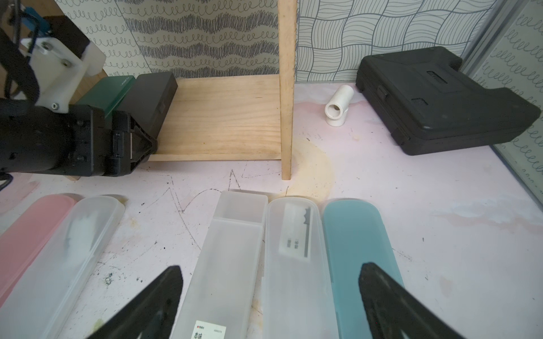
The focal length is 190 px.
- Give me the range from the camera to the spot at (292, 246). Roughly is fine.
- Roughly 24 cm.
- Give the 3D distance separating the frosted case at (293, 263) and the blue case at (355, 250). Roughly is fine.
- Around 8 cm.
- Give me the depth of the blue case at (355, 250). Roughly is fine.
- Roughly 23 cm.
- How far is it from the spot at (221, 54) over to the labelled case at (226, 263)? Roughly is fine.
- Estimated: 47 cm.
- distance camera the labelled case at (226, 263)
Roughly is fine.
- Looks like 23 cm.
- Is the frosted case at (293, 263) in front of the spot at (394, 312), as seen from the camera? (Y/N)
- N
